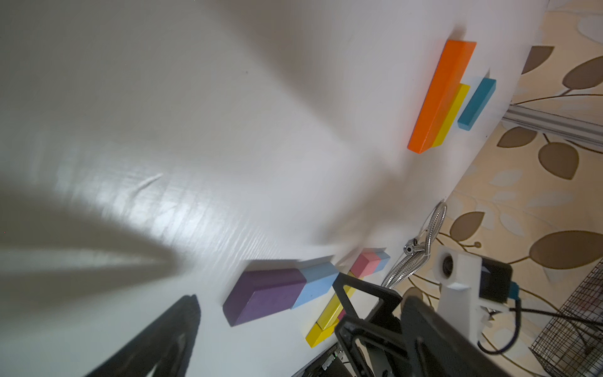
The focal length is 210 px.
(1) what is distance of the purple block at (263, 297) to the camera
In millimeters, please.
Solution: Roughly 136 millimeters from the viewpoint.
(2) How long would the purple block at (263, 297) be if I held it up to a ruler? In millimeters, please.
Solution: Looks like 61 millimeters.
